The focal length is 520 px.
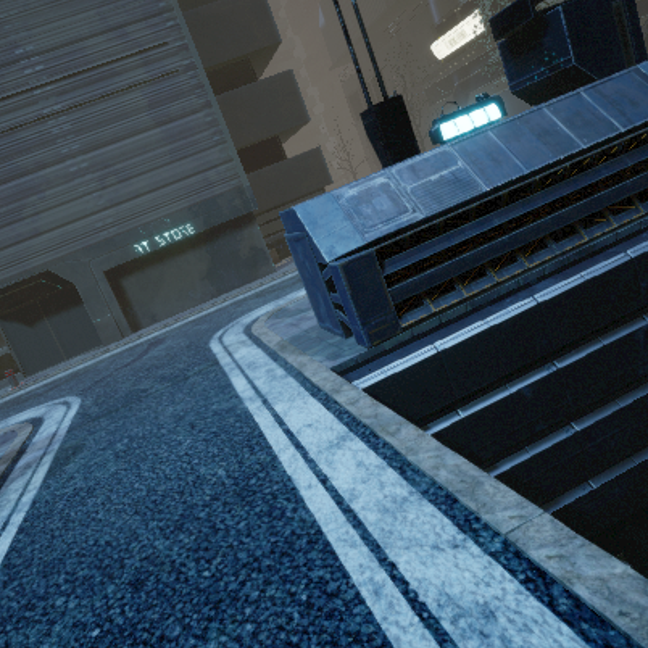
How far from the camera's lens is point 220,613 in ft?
10.2

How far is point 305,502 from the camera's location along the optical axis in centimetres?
393

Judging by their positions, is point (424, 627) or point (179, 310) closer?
point (424, 627)

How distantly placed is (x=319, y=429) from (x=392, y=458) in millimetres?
1036

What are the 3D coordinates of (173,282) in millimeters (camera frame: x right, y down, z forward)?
(-4936, -1332, 16261)

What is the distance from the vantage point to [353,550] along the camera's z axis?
3258 millimetres

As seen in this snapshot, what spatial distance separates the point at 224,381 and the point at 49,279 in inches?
415

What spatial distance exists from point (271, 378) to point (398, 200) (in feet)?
9.55

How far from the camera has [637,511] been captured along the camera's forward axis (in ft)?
26.9

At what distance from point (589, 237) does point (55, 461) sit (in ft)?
26.4

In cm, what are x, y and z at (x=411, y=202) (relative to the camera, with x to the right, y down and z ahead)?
(112, -160, 692)

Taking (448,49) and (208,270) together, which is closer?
(208,270)

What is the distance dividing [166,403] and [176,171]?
10.2 meters

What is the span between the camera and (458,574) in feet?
9.28

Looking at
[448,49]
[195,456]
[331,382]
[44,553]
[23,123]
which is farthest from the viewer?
[448,49]

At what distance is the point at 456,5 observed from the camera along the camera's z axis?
3220 centimetres

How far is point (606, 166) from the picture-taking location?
755cm

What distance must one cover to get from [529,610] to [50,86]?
16.8 metres

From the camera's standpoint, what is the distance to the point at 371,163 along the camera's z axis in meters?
51.0

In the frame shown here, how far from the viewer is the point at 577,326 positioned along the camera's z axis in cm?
714

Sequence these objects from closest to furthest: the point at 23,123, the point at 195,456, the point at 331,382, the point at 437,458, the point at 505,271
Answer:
the point at 437,458 < the point at 195,456 < the point at 331,382 < the point at 505,271 < the point at 23,123

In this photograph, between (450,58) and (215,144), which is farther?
(450,58)

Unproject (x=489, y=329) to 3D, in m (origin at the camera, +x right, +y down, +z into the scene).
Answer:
(2.03, 0.07, 6.72)
